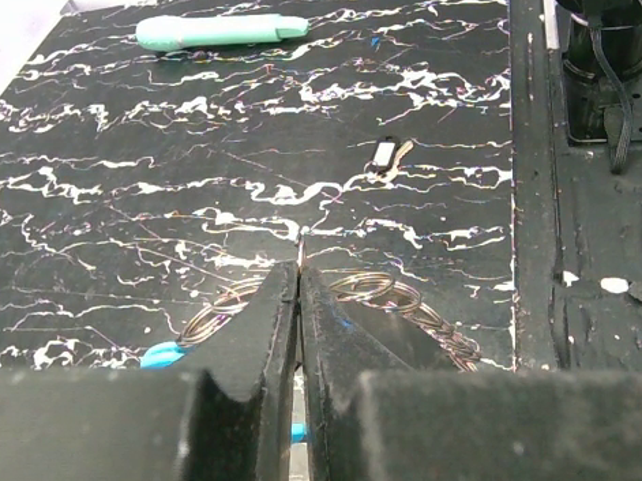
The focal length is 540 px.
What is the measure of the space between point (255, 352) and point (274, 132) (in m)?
0.486

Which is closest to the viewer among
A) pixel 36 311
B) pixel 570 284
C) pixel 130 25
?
pixel 570 284

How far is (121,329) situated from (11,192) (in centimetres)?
28.1

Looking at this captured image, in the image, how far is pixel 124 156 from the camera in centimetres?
59.6

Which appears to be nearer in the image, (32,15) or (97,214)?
(97,214)

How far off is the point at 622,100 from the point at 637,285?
17.0 cm

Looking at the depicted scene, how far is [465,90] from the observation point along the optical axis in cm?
51.6

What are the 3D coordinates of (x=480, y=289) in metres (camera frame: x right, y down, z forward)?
(0.116, 0.036, 0.396)

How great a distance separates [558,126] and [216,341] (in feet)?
1.498

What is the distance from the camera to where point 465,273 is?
1.335 feet

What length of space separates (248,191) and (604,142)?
0.314 m

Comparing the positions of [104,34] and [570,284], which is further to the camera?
[104,34]

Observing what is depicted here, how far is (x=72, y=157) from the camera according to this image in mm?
621

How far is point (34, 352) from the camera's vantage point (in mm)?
468

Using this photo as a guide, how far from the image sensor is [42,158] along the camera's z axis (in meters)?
0.635

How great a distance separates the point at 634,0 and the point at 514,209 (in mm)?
180

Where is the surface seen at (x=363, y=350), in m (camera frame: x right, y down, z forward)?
(0.007, 0.018, 0.087)

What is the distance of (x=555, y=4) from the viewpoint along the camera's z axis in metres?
0.556

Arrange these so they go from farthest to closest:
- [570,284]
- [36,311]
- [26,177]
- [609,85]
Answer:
[26,177]
[36,311]
[609,85]
[570,284]

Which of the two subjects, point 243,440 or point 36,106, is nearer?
point 243,440

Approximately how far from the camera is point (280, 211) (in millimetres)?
488

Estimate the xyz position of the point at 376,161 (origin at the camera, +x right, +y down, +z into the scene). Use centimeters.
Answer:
(5.1, -7.3, 48.8)

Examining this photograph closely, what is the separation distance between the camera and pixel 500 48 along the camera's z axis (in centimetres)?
53.8
